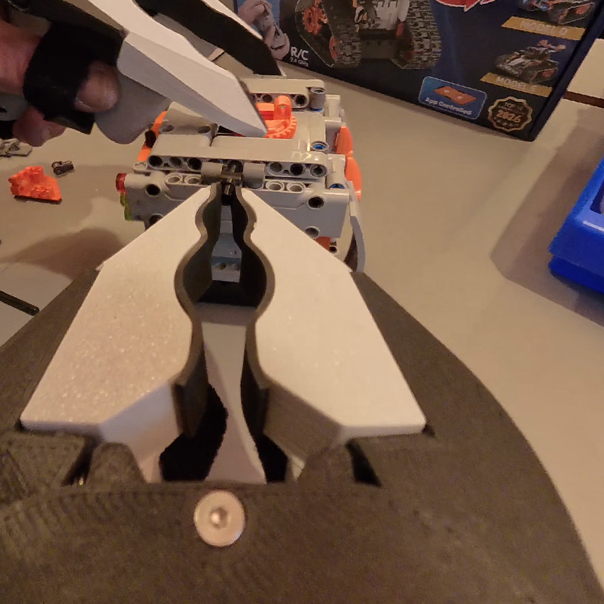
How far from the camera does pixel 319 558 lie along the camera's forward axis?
0.053 metres

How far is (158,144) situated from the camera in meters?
0.155

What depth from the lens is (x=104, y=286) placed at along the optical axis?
84 millimetres

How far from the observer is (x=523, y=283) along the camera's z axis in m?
0.276

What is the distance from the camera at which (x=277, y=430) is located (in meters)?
0.078

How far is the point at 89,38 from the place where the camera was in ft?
0.413

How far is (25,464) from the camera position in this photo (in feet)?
0.186

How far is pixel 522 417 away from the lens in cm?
22.7

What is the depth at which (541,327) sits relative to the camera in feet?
0.849
